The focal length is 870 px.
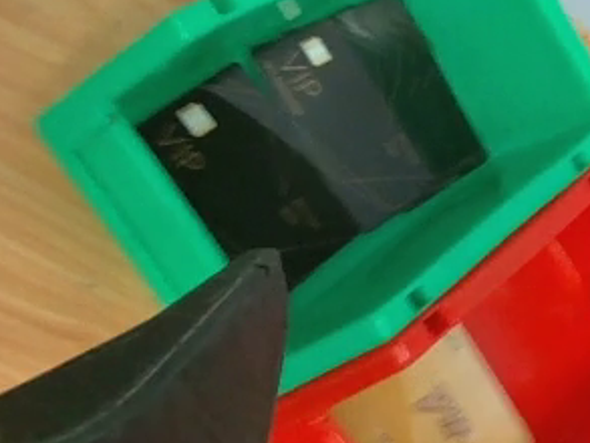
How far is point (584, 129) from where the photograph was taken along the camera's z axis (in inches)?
13.04

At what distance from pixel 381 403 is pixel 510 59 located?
0.151m

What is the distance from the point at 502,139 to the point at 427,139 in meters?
0.034

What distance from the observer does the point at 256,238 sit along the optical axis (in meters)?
0.346

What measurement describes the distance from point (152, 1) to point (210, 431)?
271 millimetres

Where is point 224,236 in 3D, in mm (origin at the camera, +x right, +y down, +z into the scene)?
(-25, 5, 341)

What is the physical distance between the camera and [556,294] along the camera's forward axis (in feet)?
1.269

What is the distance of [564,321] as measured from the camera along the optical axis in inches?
15.22

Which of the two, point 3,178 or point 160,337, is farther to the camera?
point 3,178

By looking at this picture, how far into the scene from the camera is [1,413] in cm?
8.8

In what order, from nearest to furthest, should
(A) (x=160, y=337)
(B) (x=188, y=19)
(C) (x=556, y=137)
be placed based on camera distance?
(A) (x=160, y=337) < (B) (x=188, y=19) < (C) (x=556, y=137)

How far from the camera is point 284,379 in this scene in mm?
294

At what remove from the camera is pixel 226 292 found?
4.88 inches

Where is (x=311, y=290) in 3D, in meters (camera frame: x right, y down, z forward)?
(0.008, 0.027, 0.351)

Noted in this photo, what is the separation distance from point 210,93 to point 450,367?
149 mm

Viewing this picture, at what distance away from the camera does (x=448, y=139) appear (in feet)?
1.256

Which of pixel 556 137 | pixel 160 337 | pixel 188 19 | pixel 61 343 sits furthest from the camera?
pixel 556 137

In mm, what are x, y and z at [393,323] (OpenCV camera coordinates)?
(33, 32, 279)

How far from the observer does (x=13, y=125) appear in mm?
324

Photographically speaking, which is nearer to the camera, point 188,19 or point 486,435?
point 188,19

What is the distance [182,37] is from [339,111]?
10.8 centimetres

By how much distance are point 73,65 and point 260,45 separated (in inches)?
2.83

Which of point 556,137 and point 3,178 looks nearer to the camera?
point 3,178
